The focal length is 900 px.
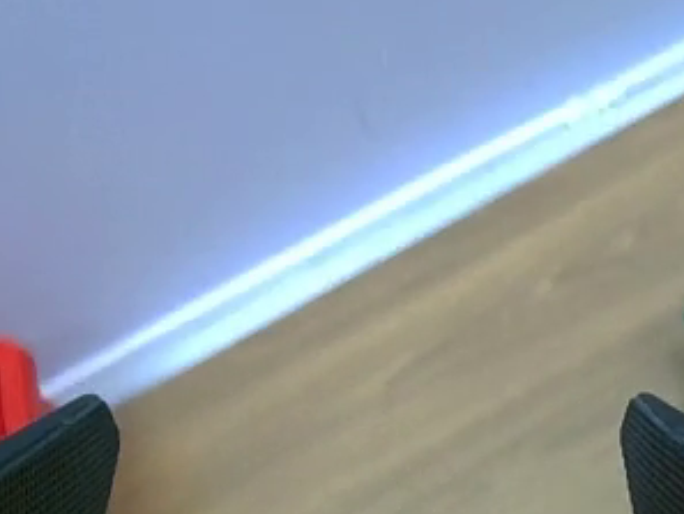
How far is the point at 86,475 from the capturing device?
135 mm

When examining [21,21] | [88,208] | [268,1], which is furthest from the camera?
[88,208]

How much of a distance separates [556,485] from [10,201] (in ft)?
0.929

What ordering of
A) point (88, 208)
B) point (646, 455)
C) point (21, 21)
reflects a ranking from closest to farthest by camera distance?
1. point (646, 455)
2. point (21, 21)
3. point (88, 208)

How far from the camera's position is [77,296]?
19.48 inches

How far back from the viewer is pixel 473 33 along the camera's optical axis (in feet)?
1.463

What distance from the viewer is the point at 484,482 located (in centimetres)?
40.6

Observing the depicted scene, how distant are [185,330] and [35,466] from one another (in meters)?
0.407

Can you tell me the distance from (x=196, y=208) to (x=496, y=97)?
6.63 inches

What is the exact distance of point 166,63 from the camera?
40.4 centimetres

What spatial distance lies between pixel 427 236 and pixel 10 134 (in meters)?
0.212

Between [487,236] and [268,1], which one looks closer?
[268,1]

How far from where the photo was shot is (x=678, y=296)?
0.414 metres

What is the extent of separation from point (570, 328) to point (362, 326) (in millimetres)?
110

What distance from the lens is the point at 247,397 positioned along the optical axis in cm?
48.2

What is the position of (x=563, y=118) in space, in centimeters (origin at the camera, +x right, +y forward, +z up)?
(12.2, 49.3, 7.6)

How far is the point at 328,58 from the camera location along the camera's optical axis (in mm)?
430

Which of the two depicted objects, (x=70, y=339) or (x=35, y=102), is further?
(x=70, y=339)

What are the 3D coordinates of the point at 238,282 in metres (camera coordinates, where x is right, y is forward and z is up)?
(-0.058, 0.520, -0.015)

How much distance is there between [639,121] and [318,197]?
0.176 m

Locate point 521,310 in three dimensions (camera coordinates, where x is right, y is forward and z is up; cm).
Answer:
(9.0, 44.4, -2.7)

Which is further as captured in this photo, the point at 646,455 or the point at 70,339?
the point at 70,339

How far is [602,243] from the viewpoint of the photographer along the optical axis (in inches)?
17.51
